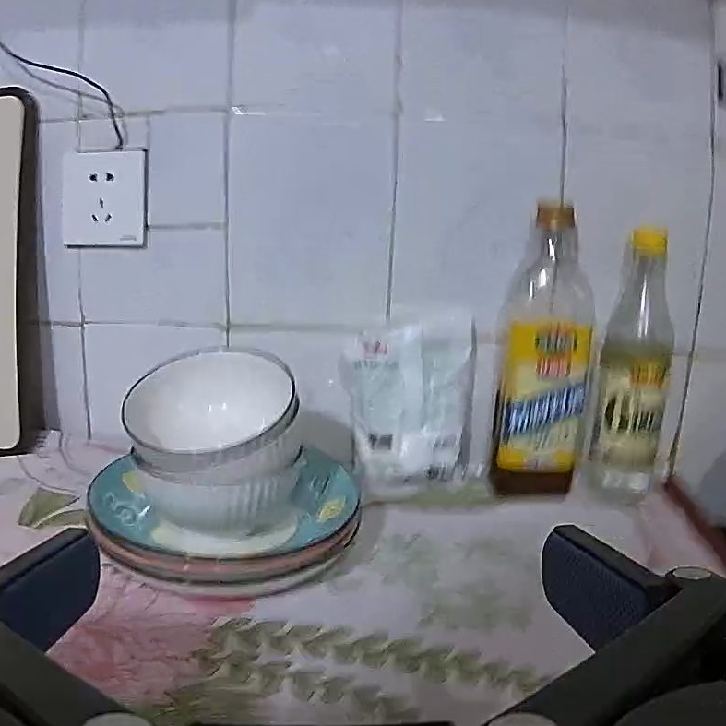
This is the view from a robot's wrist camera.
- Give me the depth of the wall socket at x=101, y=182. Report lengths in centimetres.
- about 61.0 cm
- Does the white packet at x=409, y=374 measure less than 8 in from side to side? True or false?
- true
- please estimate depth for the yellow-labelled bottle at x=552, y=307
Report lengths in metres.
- about 0.554 m
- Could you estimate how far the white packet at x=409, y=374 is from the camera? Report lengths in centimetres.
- about 60.3 cm
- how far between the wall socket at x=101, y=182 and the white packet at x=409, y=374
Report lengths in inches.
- about 13.3 in
